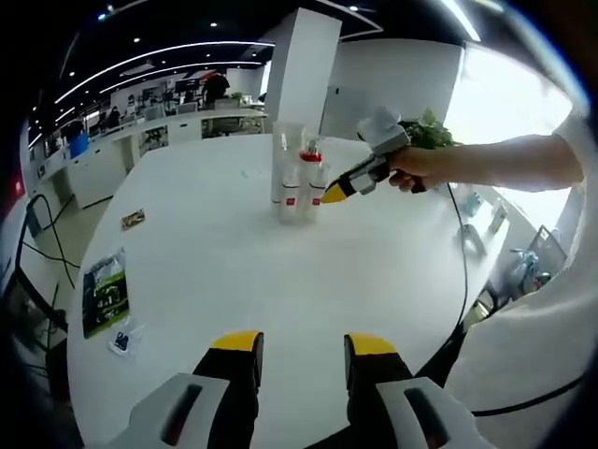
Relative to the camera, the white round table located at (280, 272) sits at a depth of 11.6 inches.
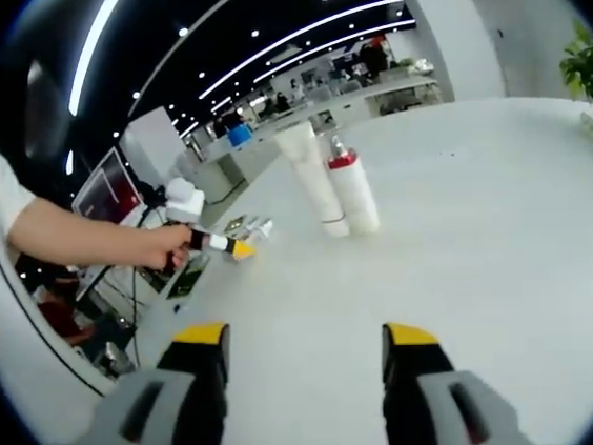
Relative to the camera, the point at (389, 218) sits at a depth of 13.2 inches.
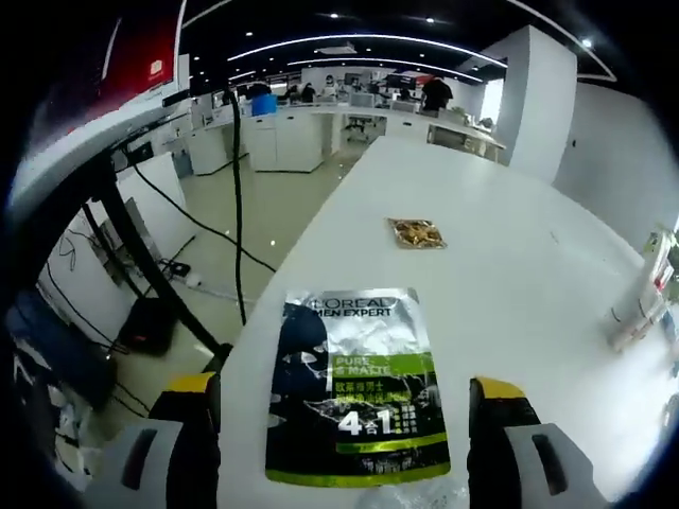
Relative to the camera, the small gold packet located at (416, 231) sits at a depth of 11.0 inches.
